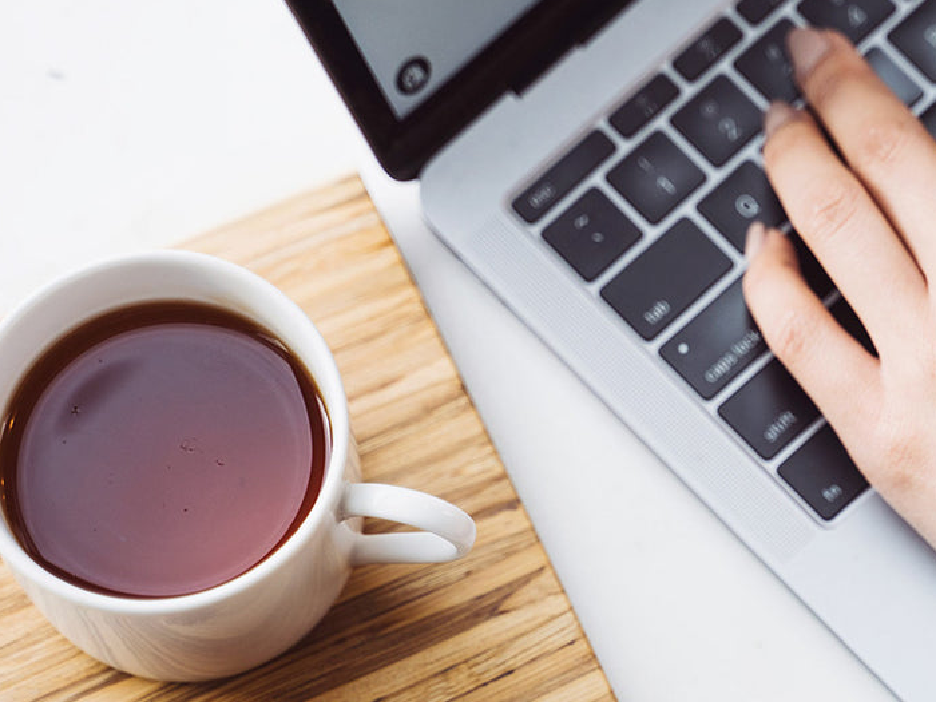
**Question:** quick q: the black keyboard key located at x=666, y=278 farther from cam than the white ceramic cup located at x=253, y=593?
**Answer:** Yes.

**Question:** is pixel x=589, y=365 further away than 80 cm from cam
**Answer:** No.

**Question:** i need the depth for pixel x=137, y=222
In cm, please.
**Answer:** That's 51.7 cm.

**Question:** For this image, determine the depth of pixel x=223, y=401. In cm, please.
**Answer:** I'd say 44.8 cm.

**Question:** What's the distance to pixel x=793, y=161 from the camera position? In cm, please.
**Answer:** Pixel x=793, y=161 sits about 48.6 cm away.

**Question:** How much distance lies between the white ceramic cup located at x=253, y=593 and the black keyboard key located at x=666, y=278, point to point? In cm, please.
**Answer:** Straight line: 13.5 cm.

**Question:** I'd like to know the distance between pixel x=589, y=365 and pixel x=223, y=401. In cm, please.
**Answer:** Straight line: 9.2 cm.

